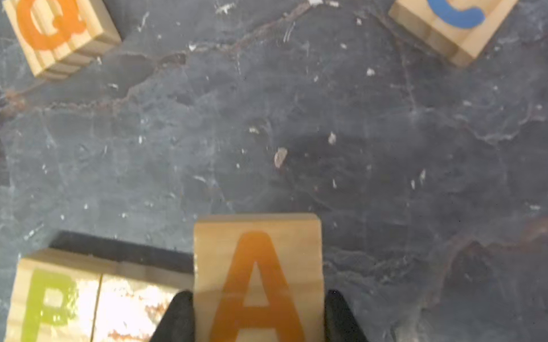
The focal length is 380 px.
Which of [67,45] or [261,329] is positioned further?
[67,45]

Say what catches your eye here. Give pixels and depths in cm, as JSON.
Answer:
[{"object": "block", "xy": [259, 281], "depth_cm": 9.6}]

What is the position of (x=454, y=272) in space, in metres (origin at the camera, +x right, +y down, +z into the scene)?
(0.060, 0.030, 0.136)

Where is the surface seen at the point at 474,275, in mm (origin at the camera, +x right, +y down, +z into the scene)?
(66, 31, 135)

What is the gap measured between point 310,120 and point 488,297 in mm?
79

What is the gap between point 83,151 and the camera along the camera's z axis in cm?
14.4

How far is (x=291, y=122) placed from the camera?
0.450 feet

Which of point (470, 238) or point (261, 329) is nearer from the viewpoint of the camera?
point (261, 329)

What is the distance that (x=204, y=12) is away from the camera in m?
0.138

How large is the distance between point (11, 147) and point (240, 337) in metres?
0.116

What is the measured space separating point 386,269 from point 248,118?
68 millimetres

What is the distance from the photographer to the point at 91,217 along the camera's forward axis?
145mm

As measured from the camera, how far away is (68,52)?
0.419ft

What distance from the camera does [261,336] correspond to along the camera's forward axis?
0.094 metres

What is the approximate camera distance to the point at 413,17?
0.122m

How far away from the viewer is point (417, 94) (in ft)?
0.438

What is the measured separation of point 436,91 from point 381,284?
0.064 m
